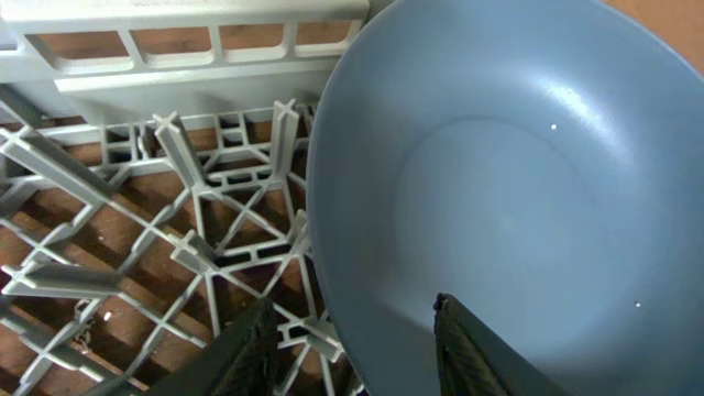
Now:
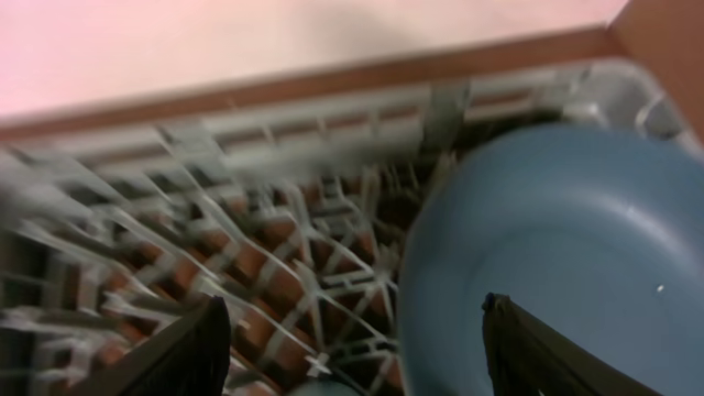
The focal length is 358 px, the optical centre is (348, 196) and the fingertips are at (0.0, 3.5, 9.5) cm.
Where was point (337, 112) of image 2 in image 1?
[239, 18]
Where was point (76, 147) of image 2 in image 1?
out of view
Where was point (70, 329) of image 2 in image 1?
out of view
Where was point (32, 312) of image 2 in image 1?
out of view
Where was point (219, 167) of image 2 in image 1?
[54, 93]
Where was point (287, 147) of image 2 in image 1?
[161, 66]
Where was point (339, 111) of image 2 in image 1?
[243, 16]
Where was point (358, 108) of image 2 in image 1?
[268, 13]
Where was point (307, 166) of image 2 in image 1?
[194, 98]
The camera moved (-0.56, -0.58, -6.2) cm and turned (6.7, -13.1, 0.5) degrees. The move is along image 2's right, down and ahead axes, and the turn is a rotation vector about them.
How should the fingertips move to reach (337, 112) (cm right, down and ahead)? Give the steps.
Match in image 1: (239, 18)
Lens distortion: small
Without the rotation = (239, 18) rotated by (-6.7, 13.1, -0.5) degrees = (326, 74)
Parallax in y = 74 - 112 = -38 px
Pixels from centre = 74 - 196 = -122 px
Depth = (focal length * move down - pixels from centre * move ahead) / parallax = (358 * (-0.58) - (-122) * (-6.2)) / (-38) = (-207.64 - 756.4) / (-38) = -964.04 / (-38) = 25.4 cm
Right of the camera = (x - centre x) * depth / focal length = (337 - 348) * 25.4 / 358 = -0.8 cm
Down from the camera = (y - centre y) * depth / focal length = (112 - 196) * 25.4 / 358 = -6.0 cm
From the fingertips = (right, down, depth) - fingertips = (-0.8, -6.0, 25.4) - (0.0, 3.5, 9.5) = (-0.8, -9.5, 15.9) cm
Would closing now pinch that exact spot? no
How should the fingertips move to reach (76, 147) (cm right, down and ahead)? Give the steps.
Match in image 1: out of view, so can't triangulate
Depth ≈ 23.7 cm
Right of the camera ≈ -18.3 cm
Down from the camera ≈ -3.3 cm
From the fingertips = (right, down, depth) - fingertips = (-18.3, -3.3, 23.7) - (0.0, 3.5, 9.5) = (-18.3, -6.8, 14.2) cm
Would closing now pinch that exact spot? no
